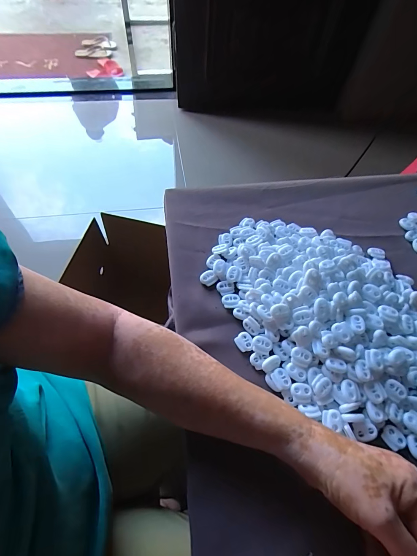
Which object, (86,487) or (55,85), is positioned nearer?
(86,487)

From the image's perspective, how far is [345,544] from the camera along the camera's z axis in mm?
247

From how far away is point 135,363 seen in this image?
271 millimetres

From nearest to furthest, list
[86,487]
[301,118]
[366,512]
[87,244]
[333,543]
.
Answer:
[366,512]
[333,543]
[86,487]
[87,244]
[301,118]

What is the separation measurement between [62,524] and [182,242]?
1.062ft

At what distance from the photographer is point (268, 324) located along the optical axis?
0.339 meters

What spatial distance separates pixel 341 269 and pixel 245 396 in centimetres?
20.1

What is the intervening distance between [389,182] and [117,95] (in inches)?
66.39

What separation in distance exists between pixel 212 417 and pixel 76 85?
2268 mm

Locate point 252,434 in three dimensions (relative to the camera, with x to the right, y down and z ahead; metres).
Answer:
(0.037, 0.133, 0.254)

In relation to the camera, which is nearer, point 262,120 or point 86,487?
point 86,487

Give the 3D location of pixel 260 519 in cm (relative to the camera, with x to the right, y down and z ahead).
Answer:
(4.6, 21.2, 26.2)

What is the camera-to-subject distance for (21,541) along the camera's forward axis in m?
0.235

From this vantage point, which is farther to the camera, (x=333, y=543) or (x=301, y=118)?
(x=301, y=118)

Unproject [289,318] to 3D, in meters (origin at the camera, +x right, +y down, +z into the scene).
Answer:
(0.090, 0.046, 0.334)

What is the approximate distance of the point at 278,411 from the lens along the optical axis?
0.250 m

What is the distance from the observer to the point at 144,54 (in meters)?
2.273

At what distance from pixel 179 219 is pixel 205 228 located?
0.131 feet

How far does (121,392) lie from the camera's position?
0.289 meters

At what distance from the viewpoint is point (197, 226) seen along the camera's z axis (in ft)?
1.411

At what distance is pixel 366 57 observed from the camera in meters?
1.308

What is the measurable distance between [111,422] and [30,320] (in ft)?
0.717

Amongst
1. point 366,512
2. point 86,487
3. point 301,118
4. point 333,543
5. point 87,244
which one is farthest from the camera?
point 301,118
